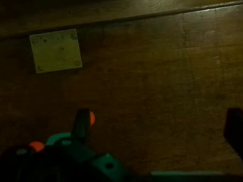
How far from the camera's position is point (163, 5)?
109.1cm

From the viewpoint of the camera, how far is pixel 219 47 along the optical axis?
0.445m

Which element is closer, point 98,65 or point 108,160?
point 108,160

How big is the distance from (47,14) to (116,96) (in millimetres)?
764

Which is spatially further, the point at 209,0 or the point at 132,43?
the point at 209,0

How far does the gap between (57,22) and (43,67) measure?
712mm

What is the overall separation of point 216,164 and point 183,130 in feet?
0.316

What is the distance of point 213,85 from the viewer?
0.461m

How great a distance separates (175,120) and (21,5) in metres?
0.884

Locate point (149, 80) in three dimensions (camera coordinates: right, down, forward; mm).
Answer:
(50, -19, 450)

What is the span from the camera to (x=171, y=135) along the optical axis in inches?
18.78

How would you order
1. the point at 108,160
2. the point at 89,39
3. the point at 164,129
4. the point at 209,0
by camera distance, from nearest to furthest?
the point at 108,160 → the point at 89,39 → the point at 164,129 → the point at 209,0

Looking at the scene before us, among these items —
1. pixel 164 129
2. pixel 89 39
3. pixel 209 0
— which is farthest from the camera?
pixel 209 0

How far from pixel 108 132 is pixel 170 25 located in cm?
22.0

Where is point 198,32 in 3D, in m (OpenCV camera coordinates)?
(0.132, -0.100, 0.435)

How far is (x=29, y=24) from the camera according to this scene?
1.071m

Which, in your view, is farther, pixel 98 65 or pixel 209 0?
pixel 209 0

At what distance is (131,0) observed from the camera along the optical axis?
1074mm

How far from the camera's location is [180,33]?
0.433 metres

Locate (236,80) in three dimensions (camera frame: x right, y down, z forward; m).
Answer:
(0.206, -0.018, 0.462)

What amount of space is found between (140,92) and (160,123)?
70 mm

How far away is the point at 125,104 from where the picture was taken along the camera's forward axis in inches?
18.06

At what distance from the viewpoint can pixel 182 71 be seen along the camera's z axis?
0.451m
